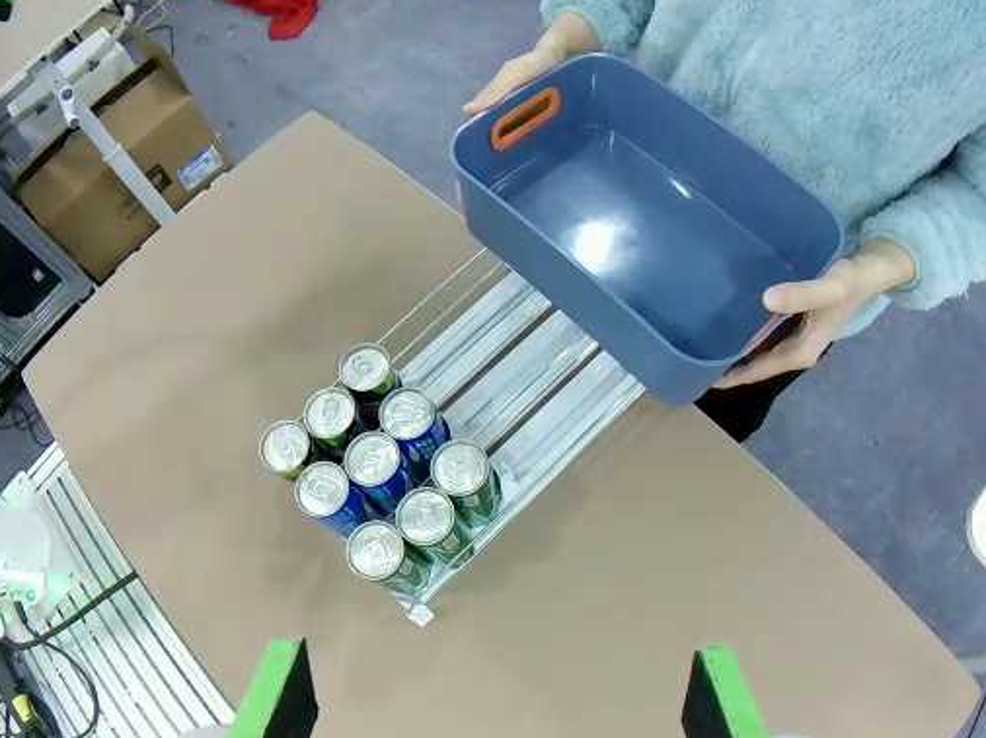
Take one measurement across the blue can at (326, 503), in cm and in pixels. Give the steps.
Physical size: about 4.8 cm
Opposite edges: (311, 516), (352, 483)
Size in the image = sqrt((352 - 311)^2 + (516 - 483)^2) = 53 px
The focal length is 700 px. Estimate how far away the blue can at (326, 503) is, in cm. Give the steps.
Distance from the camera = focal length * physical size / size in the image = 700 * 4.8 / 53 = 63.4 cm
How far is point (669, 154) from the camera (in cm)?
57.7
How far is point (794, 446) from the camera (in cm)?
167.2
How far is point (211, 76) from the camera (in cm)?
222.4
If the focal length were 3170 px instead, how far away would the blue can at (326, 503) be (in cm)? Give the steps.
Distance from the camera = focal length * physical size / size in the image = 3170 * 4.8 / 53 = 287.1 cm
